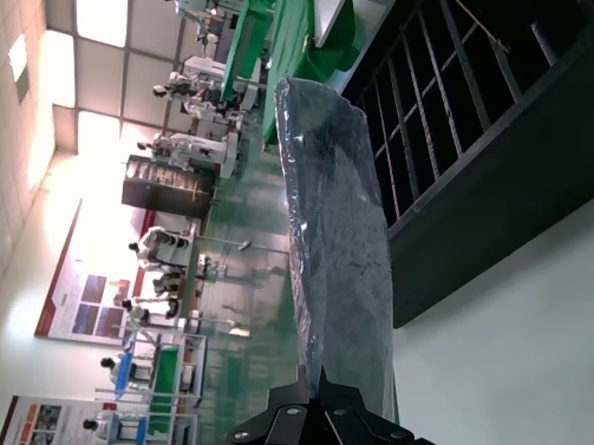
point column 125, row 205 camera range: 922.8 cm
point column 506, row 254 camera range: 53.8 cm
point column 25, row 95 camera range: 724.6 cm
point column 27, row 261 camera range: 813.9 cm
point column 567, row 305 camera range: 45.8 cm
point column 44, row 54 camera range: 768.0 cm
